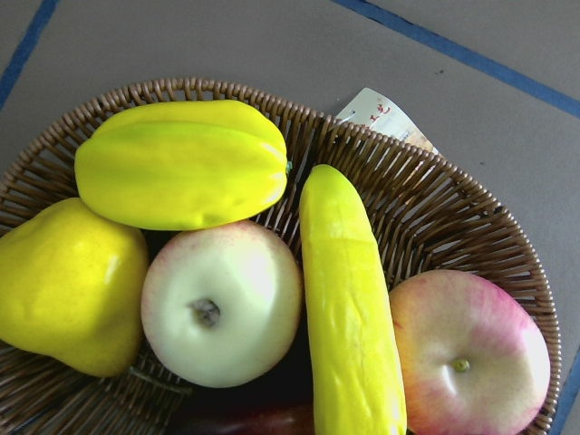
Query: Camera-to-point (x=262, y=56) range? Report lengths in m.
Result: 0.27
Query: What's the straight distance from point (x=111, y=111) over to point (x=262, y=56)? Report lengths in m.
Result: 0.10
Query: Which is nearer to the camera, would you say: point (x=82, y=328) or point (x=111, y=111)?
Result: point (x=82, y=328)
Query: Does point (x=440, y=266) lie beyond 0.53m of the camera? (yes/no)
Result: No
